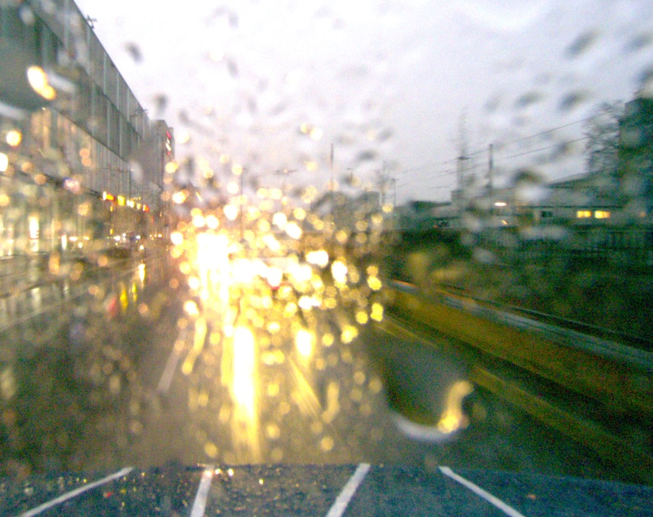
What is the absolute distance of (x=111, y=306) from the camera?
980 centimetres

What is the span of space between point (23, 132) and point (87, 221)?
471 inches

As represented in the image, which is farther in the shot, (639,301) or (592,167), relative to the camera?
(592,167)

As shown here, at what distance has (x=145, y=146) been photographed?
5482cm

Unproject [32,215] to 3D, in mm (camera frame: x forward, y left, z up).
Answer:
(21443, 15693, 2268)

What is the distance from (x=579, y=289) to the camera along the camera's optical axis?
510 inches

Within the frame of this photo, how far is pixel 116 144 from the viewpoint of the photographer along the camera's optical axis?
39.9 meters

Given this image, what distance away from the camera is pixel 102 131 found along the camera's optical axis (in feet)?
114

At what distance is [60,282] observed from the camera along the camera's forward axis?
14.1 meters

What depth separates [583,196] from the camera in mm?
76161

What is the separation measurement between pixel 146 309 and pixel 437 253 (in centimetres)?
603

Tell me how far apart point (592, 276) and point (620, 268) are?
58.4 inches

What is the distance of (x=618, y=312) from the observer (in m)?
11.9

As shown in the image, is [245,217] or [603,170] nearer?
[245,217]

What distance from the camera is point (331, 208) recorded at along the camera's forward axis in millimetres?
44993

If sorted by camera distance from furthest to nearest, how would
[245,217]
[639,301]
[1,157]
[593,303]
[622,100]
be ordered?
[622,100] > [1,157] > [593,303] > [639,301] > [245,217]

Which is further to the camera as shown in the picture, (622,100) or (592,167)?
(592,167)

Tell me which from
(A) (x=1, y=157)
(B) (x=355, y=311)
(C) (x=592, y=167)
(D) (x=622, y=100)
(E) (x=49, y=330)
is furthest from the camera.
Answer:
(C) (x=592, y=167)

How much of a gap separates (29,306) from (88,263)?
663cm

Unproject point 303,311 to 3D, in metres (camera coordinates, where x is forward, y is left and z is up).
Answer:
(9.80, 0.58, -1.10)

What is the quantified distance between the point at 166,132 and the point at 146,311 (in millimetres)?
72507

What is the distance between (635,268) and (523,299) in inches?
103

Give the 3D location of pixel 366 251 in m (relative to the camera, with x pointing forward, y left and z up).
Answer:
(10.33, -0.71, 0.16)
